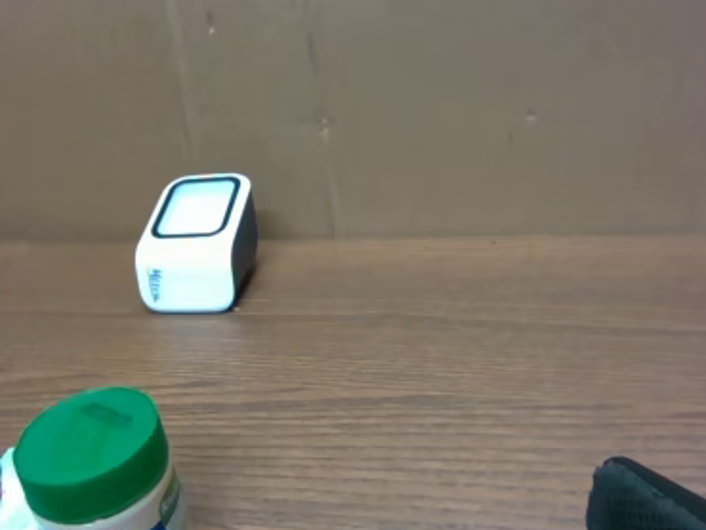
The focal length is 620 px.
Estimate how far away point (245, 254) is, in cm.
57.3
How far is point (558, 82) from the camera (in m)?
0.532
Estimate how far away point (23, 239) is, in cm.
78.3
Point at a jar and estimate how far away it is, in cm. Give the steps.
Position in the image: (92, 454)
Edge pixels: (39, 521), (177, 476)
Size in the image = √((177 − 39)² + (521 − 476)²) = 145 px
True size ≈ 6.0 cm
Distance from the camera = focal length × true size / size in the image = 620 × 6.0 / 145 = 25.7 cm
